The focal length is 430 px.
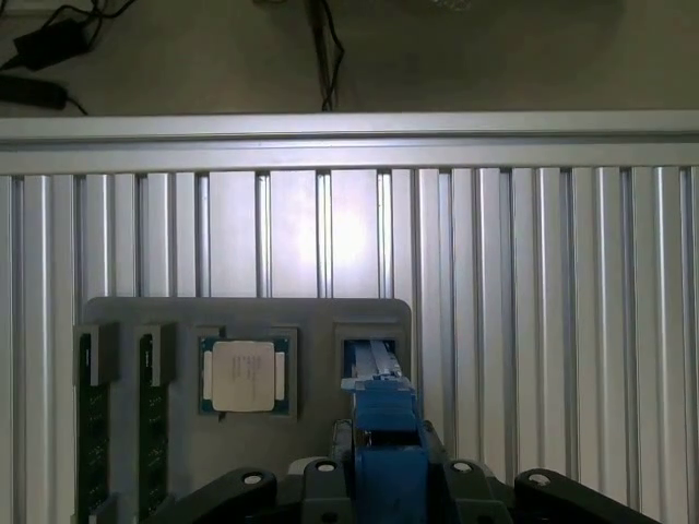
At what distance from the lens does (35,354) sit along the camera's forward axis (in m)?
0.28

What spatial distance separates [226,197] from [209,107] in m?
0.97

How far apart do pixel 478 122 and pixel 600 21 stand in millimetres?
1170

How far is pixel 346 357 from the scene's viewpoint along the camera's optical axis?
241 millimetres

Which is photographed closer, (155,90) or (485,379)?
(485,379)

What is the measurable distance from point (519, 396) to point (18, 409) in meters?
0.33

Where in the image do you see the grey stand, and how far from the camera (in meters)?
(251, 318), 0.268 meters

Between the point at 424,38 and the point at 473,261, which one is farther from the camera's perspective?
the point at 424,38

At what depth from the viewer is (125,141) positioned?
278 millimetres

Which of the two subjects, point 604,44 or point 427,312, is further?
point 604,44

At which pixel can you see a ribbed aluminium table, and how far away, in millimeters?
[524,251], 280 millimeters

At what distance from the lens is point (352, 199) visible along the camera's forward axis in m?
0.28

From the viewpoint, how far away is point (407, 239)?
28.0 cm

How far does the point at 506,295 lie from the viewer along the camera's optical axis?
0.28 m

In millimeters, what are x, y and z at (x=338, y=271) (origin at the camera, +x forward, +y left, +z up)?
(278, 7, -3)

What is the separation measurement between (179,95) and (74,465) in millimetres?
1067

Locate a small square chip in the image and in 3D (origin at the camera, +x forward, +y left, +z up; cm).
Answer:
(243, 377), at (25.3, 6.2, -6.5)

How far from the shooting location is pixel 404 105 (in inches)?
43.78

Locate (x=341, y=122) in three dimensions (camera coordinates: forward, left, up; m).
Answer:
(0.280, 0.005, 0.094)

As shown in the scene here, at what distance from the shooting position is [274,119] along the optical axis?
0.913ft
